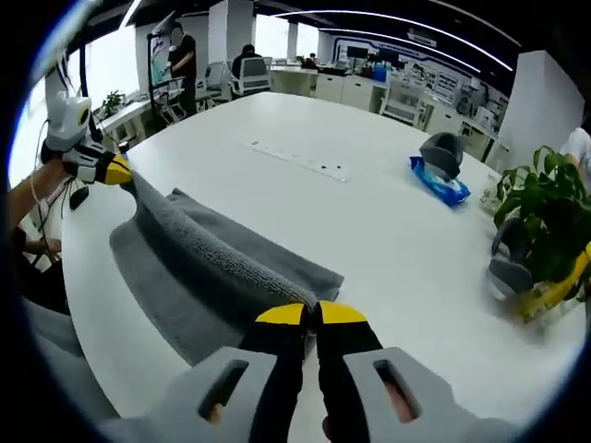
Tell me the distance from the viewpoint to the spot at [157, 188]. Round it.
It's about 33 cm away.

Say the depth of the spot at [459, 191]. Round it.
It's 34 cm away.

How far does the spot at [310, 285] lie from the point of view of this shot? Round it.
Close to 21 cm.

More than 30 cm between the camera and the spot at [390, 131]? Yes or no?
yes

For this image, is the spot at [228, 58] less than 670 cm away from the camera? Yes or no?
yes

